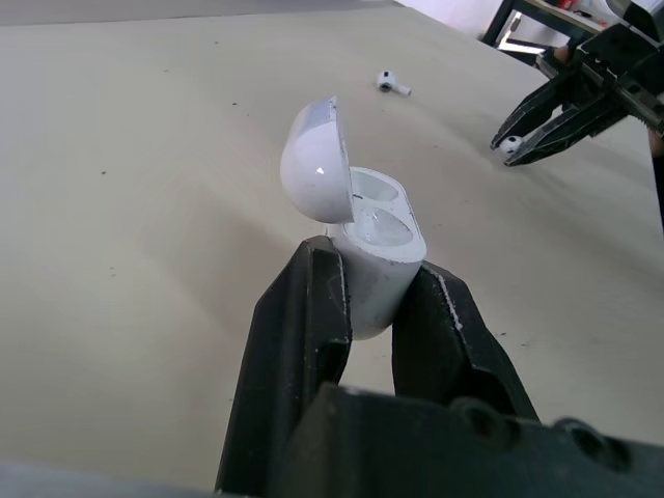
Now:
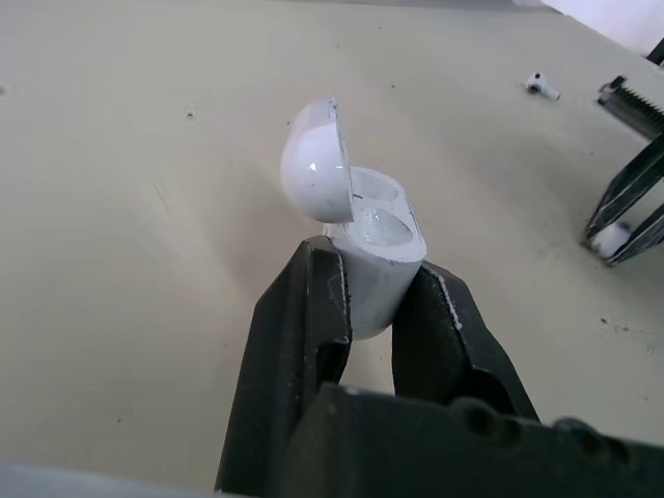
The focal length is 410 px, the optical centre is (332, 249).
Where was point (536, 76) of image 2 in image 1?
[385, 74]
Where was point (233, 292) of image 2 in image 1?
[20, 443]
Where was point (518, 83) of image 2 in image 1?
[369, 83]
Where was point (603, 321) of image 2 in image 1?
hidden
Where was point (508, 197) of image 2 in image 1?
hidden
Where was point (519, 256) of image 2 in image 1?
hidden
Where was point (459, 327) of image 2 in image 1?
on the gripper
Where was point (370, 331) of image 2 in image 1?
on the gripper
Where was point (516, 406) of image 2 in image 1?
on the gripper
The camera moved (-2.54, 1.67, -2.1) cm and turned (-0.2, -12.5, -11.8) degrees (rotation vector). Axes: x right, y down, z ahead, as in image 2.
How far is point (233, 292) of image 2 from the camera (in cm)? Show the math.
Match in image 1: (20, 443)
Lens distortion: small
With the camera's turn undone = (20, 443) rotated by (0.2, 12.5, 11.8) degrees = (116, 366)
Parallax in x = 116 - 233 = -117 px
Pixels from centre = 116 - 332 = -216 px
Depth = (focal length * move right - pixels from centre * move ahead) / parallax = (410 * (-2.54) - (-216) * (-2.1)) / (-117) = (-1041.4 - 453.6) / (-117) = -1495 / (-117) = 12.8 cm
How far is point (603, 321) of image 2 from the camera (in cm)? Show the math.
Match in image 1: hidden, so can't triangulate
Depth: about 15.8 cm
